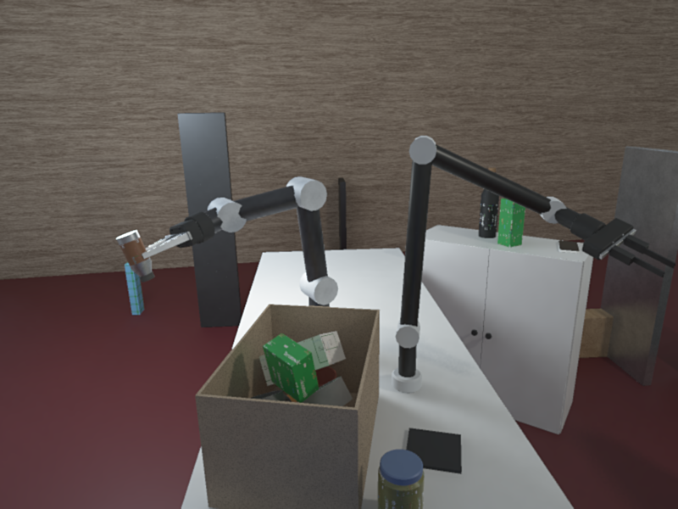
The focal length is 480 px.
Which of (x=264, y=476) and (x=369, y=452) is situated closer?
(x=264, y=476)

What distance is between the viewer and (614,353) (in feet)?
8.152

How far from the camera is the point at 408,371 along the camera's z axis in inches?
44.62

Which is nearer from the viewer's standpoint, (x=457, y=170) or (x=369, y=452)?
(x=369, y=452)

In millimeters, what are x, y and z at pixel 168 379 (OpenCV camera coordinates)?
(-865, 633, 2407)

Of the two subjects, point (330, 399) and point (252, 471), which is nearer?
point (252, 471)

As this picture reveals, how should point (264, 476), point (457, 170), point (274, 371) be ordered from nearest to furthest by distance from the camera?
point (264, 476) → point (274, 371) → point (457, 170)

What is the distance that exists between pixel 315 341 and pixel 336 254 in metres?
1.300

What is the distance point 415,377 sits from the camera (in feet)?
3.741

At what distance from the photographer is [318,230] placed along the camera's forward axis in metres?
1.257

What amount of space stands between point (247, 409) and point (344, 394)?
0.236 metres

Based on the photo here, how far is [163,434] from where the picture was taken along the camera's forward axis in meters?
1.993

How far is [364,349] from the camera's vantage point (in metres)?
1.099

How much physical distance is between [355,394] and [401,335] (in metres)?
0.182

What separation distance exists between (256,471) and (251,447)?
0.150ft

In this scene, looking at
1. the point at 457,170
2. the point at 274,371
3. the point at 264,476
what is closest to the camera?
the point at 264,476

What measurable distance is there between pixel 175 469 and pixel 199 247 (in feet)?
4.461

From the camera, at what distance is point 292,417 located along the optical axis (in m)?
0.735

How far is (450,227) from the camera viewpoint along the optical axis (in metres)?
2.277

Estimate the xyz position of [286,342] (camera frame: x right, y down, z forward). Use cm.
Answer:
(-9.8, 16.2, 87.9)

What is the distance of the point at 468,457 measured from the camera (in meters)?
0.924

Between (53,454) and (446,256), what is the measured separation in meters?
1.783

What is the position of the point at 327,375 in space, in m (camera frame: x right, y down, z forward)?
(-0.026, 0.278, 1.095)
